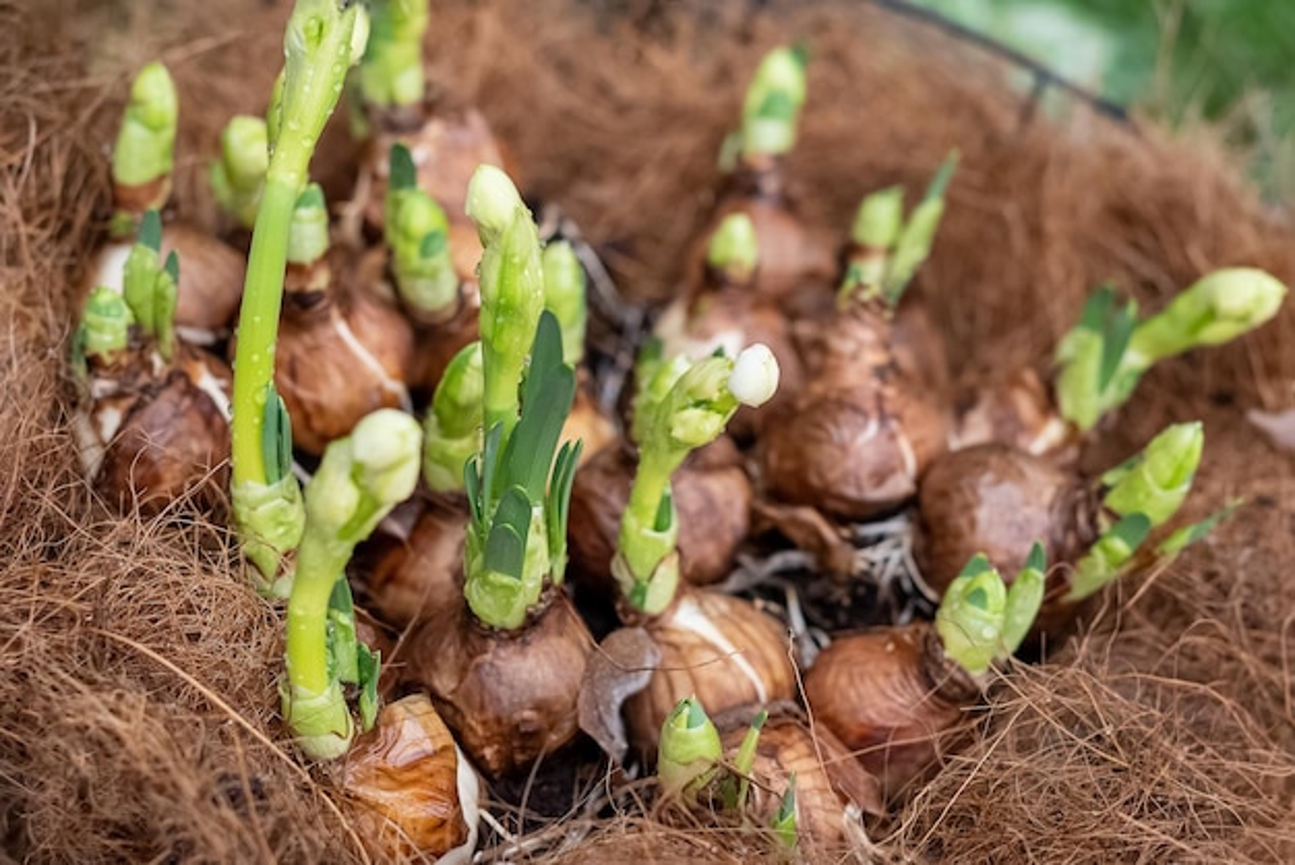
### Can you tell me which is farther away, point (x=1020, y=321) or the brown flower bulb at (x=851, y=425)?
point (x=1020, y=321)

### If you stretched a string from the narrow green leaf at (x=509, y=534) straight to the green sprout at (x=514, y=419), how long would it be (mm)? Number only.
26

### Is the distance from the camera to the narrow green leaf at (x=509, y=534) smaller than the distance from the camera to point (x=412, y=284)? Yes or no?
yes

